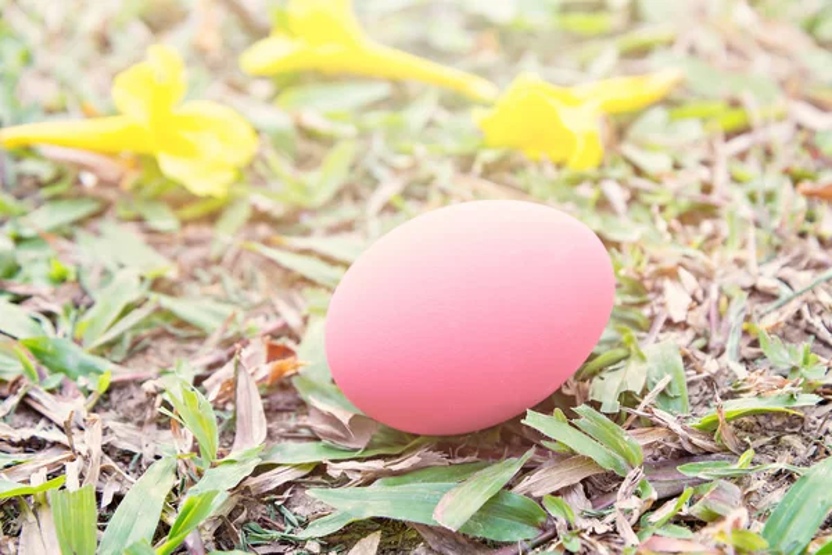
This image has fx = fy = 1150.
Q1. Tell me the distance from the camera to point x=608, y=373.
A) 239 mm
B) 137 mm
A1. A) 239 mm

Q2. Please identify which of the yellow flower located at x=566, y=115 and the green leaf located at x=423, y=504 is nearest the camera.
A) the yellow flower
B) the green leaf
A2. B) the green leaf

Q3. distance point x=375, y=106 and the brown dry leaf located at x=388, y=465
A) 279 mm
B) 78 mm
C) 527 mm
D) 148 mm
A3. D) 148 mm

Q4. Tell me the distance from the camera to the dry grass blade located at x=248, y=411.
A) 122 mm
B) 62 mm
C) 240 mm
A4. C) 240 mm

Q5. distance from camera to the brown dry leaf located at x=388, y=465?
A) 227 mm
B) 115 mm
A5. A) 227 mm

